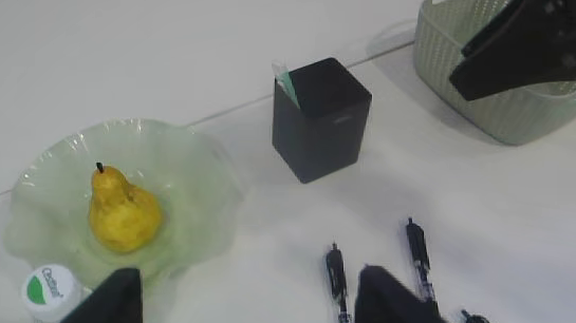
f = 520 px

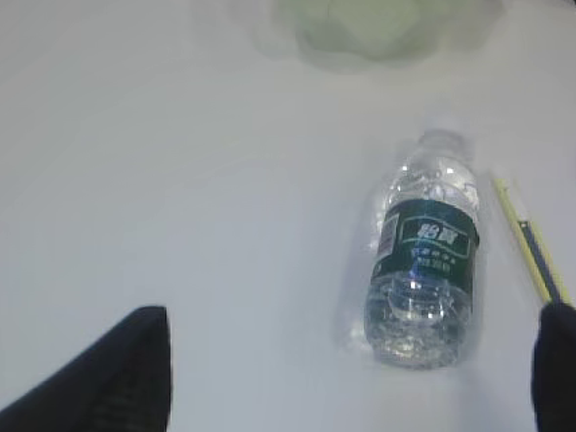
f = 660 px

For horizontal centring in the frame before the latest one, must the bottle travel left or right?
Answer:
Right.
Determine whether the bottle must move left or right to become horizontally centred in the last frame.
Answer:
Left.
